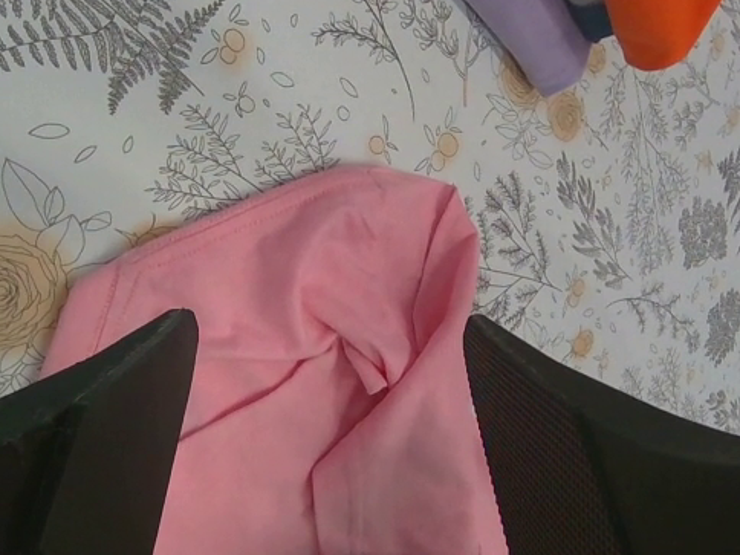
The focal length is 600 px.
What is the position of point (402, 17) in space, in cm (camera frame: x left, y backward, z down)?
(-1.5, -26.5, -11.7)

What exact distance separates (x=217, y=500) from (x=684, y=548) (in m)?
0.222

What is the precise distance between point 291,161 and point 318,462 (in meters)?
0.136

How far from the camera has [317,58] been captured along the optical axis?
0.803 feet

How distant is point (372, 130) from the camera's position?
26.7 centimetres

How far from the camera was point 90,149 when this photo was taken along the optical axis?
0.202 metres

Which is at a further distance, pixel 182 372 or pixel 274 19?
pixel 274 19

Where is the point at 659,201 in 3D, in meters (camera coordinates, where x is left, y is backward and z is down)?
(-0.192, -0.407, -0.051)

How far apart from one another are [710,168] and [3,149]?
1.442 ft

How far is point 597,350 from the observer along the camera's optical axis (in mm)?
397

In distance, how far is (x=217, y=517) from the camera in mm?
252

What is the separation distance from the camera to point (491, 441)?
0.126 meters

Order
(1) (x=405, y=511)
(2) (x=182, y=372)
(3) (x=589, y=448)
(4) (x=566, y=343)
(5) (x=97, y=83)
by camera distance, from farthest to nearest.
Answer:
(4) (x=566, y=343) → (1) (x=405, y=511) → (5) (x=97, y=83) → (2) (x=182, y=372) → (3) (x=589, y=448)

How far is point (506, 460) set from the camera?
11.6 cm

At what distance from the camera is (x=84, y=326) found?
209mm

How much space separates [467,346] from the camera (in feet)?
0.484

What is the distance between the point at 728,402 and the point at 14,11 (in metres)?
0.567

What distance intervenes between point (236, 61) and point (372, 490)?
0.198m

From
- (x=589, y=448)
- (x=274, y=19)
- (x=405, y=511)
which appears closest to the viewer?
(x=589, y=448)

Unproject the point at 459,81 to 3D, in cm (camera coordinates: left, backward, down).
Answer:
(-4.3, -29.0, -9.5)

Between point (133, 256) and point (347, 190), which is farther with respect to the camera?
point (347, 190)

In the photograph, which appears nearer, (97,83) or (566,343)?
(97,83)

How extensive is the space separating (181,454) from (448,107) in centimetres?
19.8
